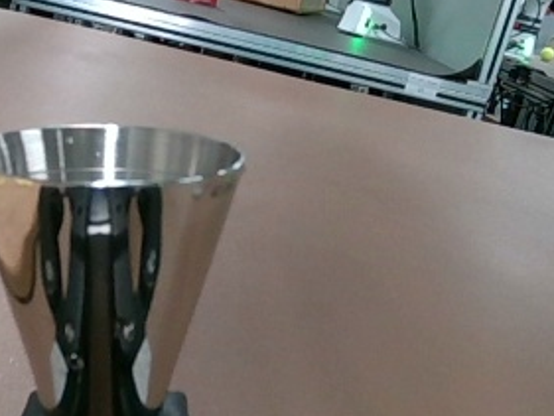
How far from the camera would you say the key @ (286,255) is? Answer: I can't see the key here.
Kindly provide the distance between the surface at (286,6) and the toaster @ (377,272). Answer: No toaster in view, so I can't say.
How far is it from the surface at (393,4) over to the surface at (237,284)? Answer: About 225.4 centimeters.
Where in the image do you see the jigger, and how far from the camera (in centimeters)? Answer: (103,249), 10.6 centimeters
